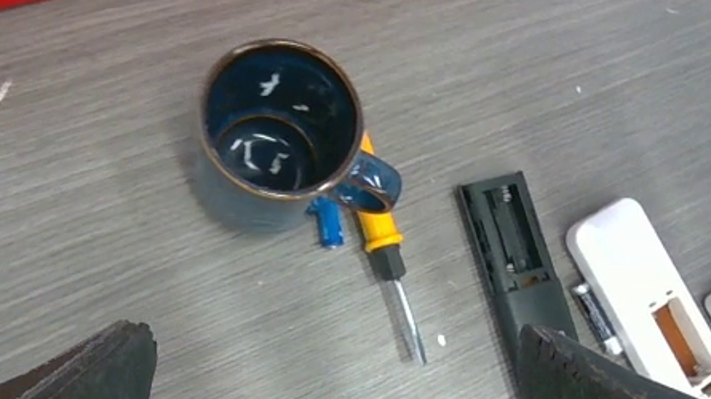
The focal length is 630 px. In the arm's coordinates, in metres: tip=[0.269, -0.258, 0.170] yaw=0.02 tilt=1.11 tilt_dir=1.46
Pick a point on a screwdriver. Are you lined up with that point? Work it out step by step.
Screwdriver: pixel (382, 235)
Spot straight below the gripper: (258, 371)
Error right in the image: about 0.056 m
Error up in the image: about 0.065 m
Image right, in the arm's axes = (cos(yaw), sin(yaw)) = (cos(0.02), sin(0.02)) = (1.000, 0.020)
Image up, in the arm's axes = (-sin(yaw), cos(yaw)) = (-0.020, 1.000)
Move = error right * image right + error up * image up = 0.056 * (1.000, 0.020) + 0.065 * (-0.020, 1.000) = (0.055, 0.066) m
Goal = tip + move = (0.269, -0.258) + (0.055, 0.066) = (0.324, -0.192) m
Distance to move = sqrt(0.055^2 + 0.066^2) = 0.086 m
Lined up (within 0.02 m)? 0.086 >= 0.02, so no
